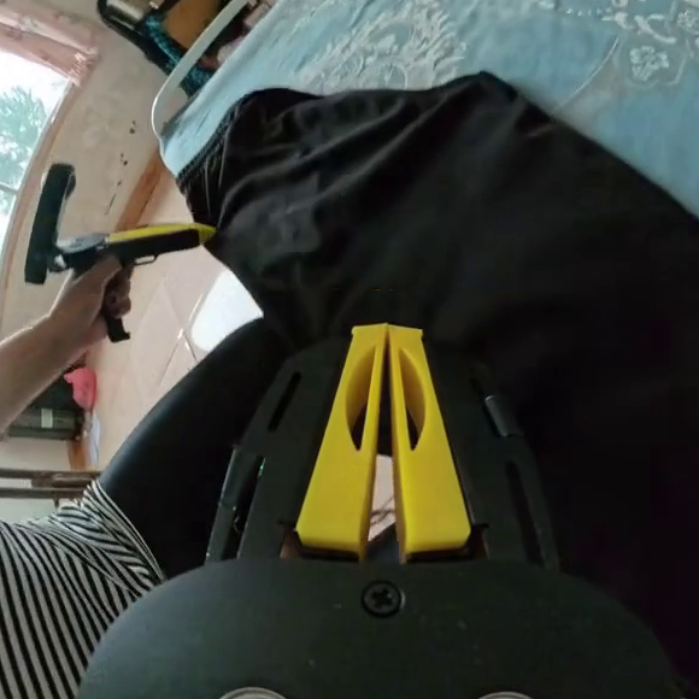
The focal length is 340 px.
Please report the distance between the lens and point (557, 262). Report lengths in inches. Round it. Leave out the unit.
8

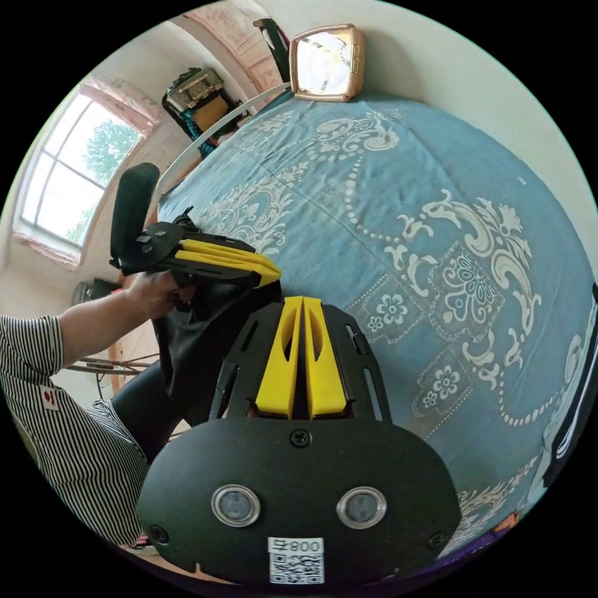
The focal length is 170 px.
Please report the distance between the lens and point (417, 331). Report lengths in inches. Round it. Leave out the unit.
8

